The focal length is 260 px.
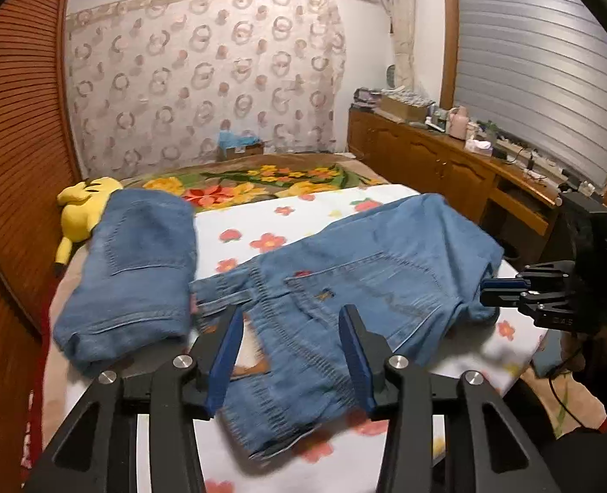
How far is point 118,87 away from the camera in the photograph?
1.251m

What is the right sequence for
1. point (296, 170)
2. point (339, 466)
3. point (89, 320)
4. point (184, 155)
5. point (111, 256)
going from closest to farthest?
point (339, 466) → point (89, 320) → point (111, 256) → point (296, 170) → point (184, 155)

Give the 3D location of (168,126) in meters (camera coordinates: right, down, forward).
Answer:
(-0.948, -0.863, 1.581)

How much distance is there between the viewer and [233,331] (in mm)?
96

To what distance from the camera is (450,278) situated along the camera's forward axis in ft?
0.974

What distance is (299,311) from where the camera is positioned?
255mm

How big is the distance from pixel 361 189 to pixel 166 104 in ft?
5.509

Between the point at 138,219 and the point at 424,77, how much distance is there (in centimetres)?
217.1

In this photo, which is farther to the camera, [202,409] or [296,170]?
[296,170]

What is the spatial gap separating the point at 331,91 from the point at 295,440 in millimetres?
2196

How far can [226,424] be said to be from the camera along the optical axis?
0.171 metres

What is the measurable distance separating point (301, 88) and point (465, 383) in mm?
2122

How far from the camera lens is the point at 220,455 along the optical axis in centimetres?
14.8

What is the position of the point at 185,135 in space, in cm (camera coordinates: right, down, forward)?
(-84.1, -80.5, 167.8)

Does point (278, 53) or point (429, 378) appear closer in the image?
point (429, 378)

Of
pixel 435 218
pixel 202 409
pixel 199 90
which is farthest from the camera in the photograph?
pixel 199 90

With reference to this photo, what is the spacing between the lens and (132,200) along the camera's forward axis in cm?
32.3

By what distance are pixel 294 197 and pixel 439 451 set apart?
441mm

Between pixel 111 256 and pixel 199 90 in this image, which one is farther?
pixel 199 90

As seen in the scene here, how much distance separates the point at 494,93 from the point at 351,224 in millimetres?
1782

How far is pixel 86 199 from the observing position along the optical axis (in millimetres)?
667

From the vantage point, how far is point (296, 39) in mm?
1535

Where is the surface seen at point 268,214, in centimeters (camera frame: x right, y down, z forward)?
(-5.7, -5.2, 43.1)
